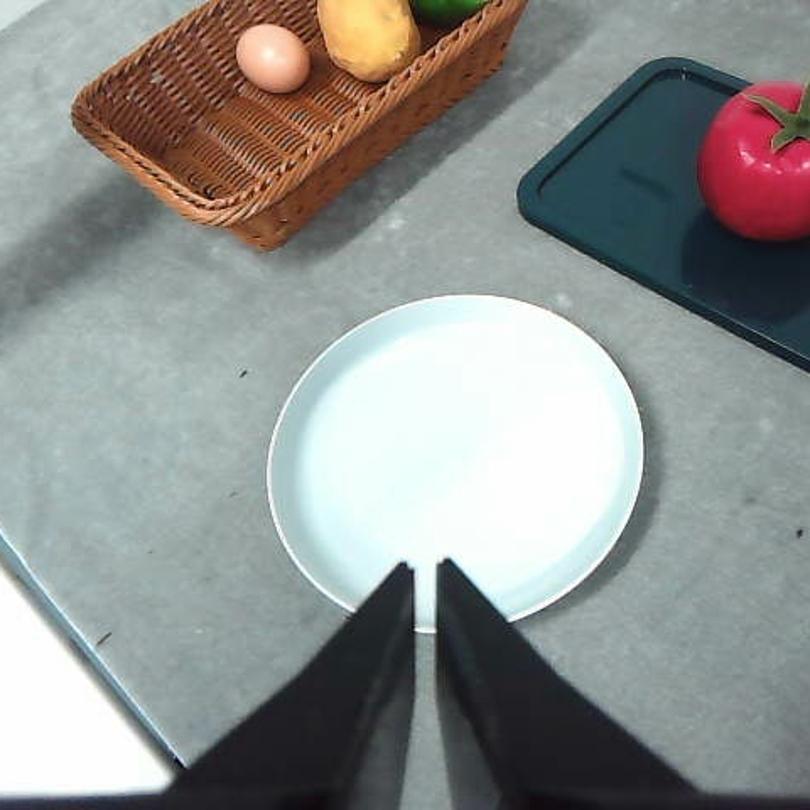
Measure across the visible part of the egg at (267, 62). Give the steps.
True size ~ 4.4 cm
Edges: (249, 81), (295, 35)
Size in pixels = sqrt((295 - 249)**2 + (81 - 35)**2) = 65 px
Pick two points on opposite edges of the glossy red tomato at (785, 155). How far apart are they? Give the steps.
True size ~ 7.8 cm
Edges: (785, 81), (785, 240)
Size in pixels = 240 - 81 = 159 px
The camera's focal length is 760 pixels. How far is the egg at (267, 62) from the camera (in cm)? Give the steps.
Depth = focal length * true size / size in pixels = 760 * 4.4 / 65 = 51.4 cm
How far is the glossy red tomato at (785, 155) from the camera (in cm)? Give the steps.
Depth = focal length * true size / size in pixels = 760 * 7.8 / 159 = 37.3 cm
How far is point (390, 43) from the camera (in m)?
0.495
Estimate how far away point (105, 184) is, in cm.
55.8
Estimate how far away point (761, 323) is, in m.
0.391
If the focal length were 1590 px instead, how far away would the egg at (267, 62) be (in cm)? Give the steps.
Depth = focal length * true size / size in pixels = 1590 * 4.4 / 65 = 107.6 cm
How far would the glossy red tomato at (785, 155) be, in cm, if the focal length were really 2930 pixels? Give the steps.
Depth = focal length * true size / size in pixels = 2930 * 7.8 / 159 = 143.7 cm
